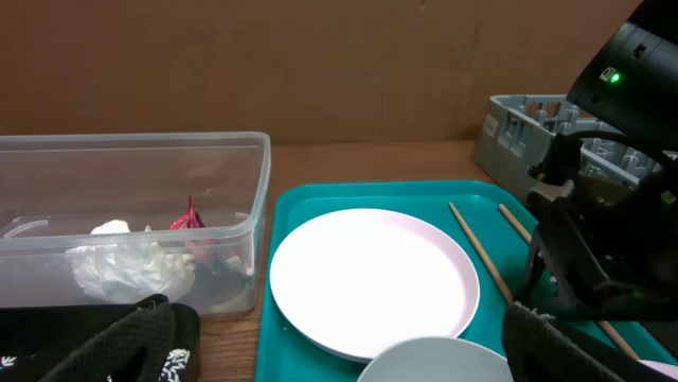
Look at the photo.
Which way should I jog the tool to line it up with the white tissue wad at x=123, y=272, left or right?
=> left
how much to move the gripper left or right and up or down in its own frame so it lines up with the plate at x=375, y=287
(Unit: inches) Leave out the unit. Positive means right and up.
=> [1.3, -5.7]
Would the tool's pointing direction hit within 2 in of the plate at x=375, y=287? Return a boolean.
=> false
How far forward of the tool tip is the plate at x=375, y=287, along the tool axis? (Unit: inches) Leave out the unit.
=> 6.9
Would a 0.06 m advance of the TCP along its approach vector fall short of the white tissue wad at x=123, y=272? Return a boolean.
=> true
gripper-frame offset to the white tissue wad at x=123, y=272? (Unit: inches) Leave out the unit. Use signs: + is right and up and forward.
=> [-6.1, -3.4, 4.8]
